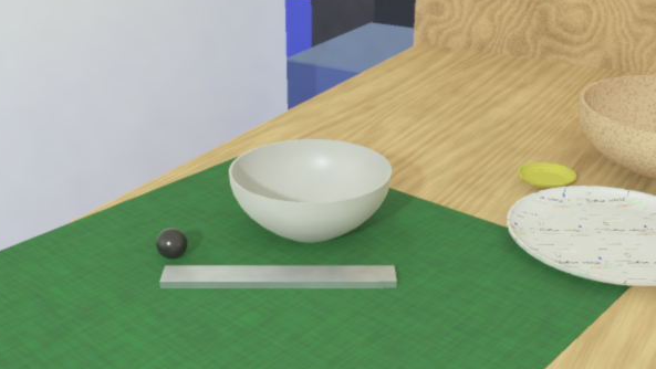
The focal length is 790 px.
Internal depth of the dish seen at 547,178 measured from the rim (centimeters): 0.7 cm
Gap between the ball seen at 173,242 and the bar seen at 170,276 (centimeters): 1.3 cm
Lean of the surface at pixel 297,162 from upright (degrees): 25°
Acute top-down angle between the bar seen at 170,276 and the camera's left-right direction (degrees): 1°
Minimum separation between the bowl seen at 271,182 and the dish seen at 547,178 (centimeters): 16.7 cm
